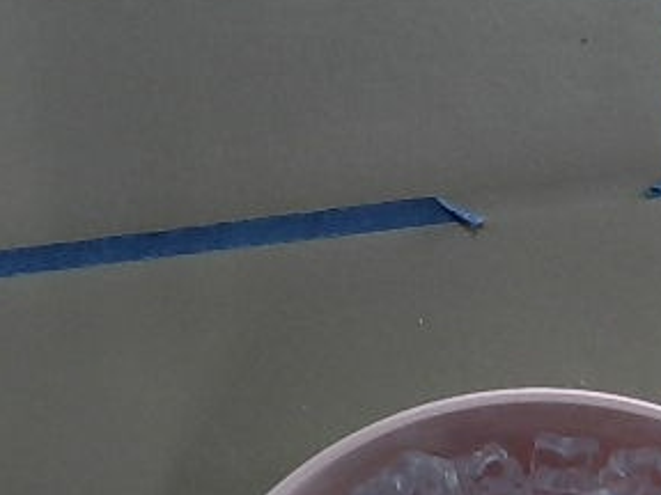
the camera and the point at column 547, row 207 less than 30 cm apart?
No.

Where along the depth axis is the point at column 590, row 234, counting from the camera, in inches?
14.2

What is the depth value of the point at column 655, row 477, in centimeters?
28.8

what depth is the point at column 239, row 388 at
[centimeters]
37.8

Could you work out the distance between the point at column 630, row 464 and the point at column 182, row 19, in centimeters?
22.8

